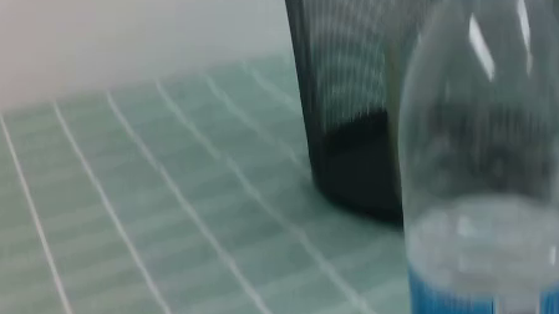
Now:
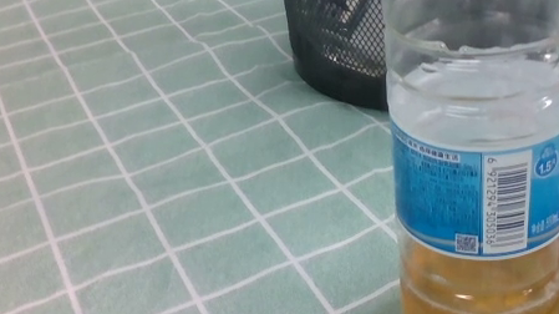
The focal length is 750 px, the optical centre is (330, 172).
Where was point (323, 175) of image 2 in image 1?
[341, 289]
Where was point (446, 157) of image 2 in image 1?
[459, 295]
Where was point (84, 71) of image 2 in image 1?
[114, 182]
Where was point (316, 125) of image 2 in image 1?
[334, 240]
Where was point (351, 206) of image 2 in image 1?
out of view
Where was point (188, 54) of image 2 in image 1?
[213, 168]
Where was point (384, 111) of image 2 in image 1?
[398, 228]
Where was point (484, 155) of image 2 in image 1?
[496, 299]
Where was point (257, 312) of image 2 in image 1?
out of view
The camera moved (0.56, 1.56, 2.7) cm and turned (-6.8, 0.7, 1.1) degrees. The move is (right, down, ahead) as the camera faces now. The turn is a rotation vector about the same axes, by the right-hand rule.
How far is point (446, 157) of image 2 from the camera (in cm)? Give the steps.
Same point in image 1: (459, 295)
Lens distortion: small
With the camera's turn undone = (459, 295) rotated by (6.8, -0.7, -1.1) degrees = (450, 202)
Parallax in y = 202 - 157 = 45 px
Pixels from centre = 202 - 172 = 30 px
Depth = (focal length × move down - pixels from centre × move ahead) / parallax = (750 × 1.56 - 30 × 2.7) / 45 = (1170 - 81) / 45 = 1089 / 45 = 24.2 cm
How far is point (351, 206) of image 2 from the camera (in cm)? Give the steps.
Same point in image 1: out of view, so can't triangulate
Depth ≈ 39.0 cm
